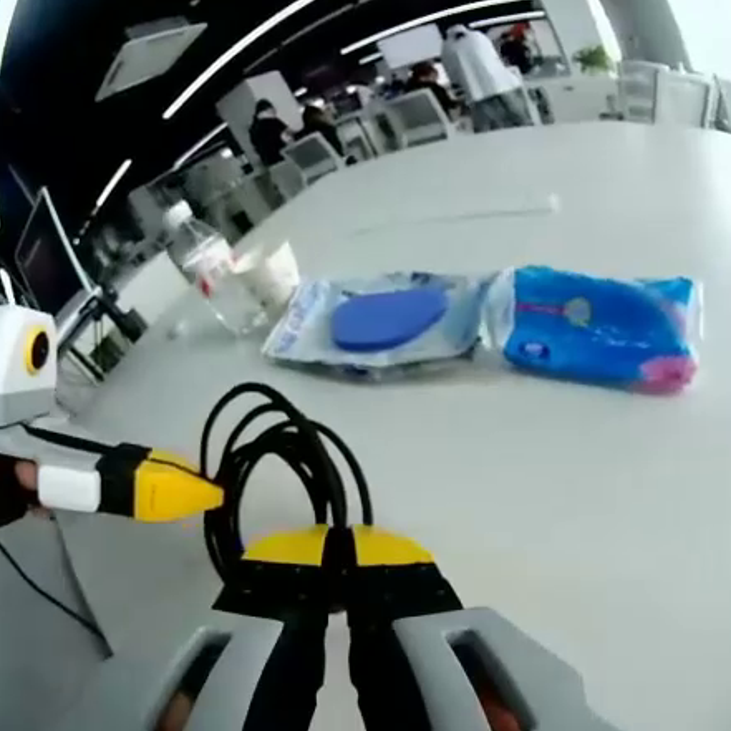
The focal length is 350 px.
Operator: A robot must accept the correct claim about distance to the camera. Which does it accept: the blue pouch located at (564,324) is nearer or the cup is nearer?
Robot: the blue pouch is nearer
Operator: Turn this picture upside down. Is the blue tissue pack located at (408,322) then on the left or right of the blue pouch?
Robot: right
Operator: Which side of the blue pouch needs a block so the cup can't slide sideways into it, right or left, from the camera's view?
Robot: left
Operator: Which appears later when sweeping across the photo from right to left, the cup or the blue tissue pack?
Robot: the cup
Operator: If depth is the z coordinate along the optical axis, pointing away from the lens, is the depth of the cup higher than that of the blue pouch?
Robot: yes
